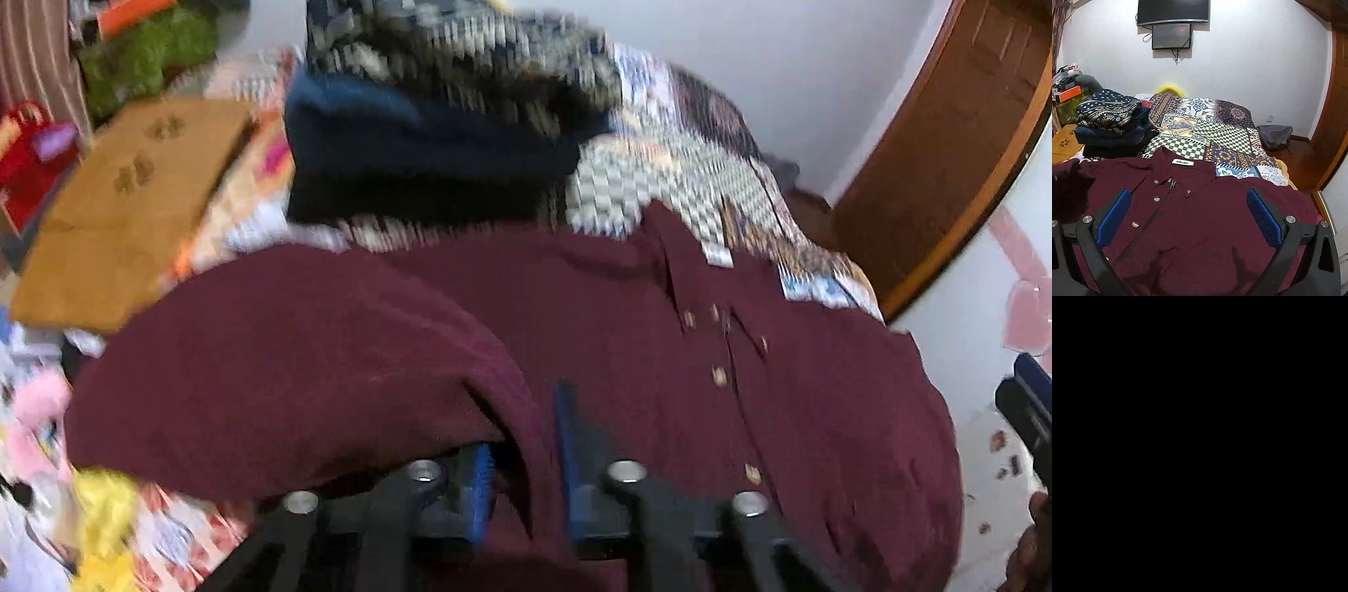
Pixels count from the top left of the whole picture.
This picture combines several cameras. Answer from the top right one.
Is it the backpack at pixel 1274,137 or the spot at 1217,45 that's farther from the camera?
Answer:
The backpack at pixel 1274,137
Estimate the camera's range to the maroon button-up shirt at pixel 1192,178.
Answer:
Approximately 37 cm
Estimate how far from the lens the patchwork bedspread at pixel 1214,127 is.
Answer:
Approximately 68 cm
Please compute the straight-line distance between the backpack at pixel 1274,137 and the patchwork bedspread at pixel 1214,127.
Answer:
Approximately 106 cm
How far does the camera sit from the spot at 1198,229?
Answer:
Approximately 22 cm
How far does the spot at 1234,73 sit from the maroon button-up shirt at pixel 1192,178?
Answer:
Approximately 139 cm
